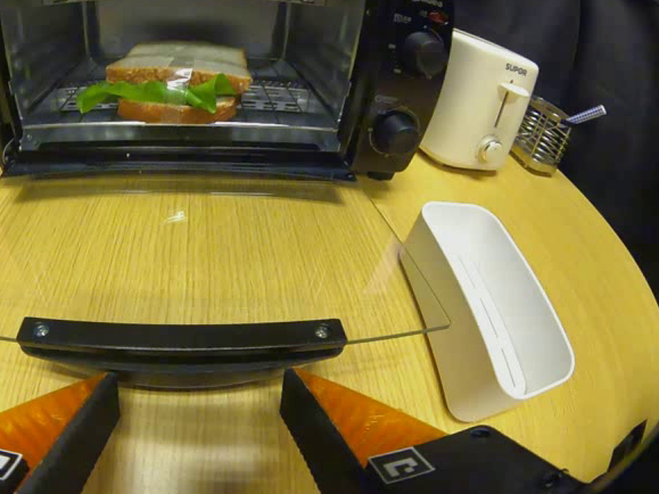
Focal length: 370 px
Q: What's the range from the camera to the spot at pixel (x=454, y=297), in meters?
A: 0.183 meters
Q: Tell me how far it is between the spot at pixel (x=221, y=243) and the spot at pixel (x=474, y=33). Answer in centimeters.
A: 75.4 centimeters
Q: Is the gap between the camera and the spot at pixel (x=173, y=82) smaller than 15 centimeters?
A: no
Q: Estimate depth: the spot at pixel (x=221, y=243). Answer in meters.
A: 0.219 meters
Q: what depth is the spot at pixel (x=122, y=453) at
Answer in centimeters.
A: 11.6 centimeters
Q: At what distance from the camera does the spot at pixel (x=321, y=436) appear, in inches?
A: 4.2 inches
